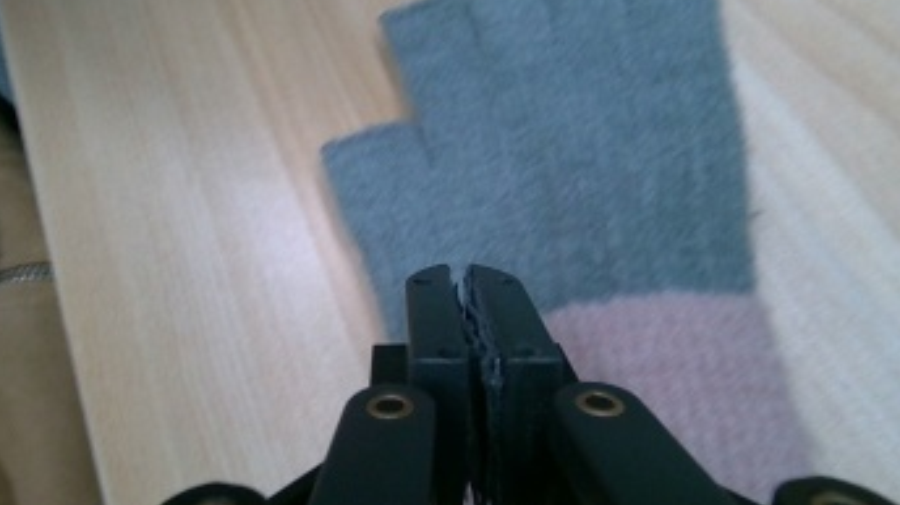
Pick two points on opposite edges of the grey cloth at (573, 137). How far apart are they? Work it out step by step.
Real span ≈ 10.9 cm
Edge pixels: (327, 169), (735, 117)
Span in pixels = √((735 − 327)² + (169 − 117)²) = 411 px
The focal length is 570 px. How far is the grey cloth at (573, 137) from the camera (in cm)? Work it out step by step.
Depth = focal length × real span ÷ span in pixels = 570 × 10.9 ÷ 411 = 15.1 cm
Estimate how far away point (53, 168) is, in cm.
19.1
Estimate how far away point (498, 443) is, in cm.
7.5
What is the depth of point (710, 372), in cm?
11.3
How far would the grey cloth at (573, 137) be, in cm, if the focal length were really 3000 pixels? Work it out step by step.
Depth = focal length × real span ÷ span in pixels = 3000 × 10.9 ÷ 411 = 79.6 cm
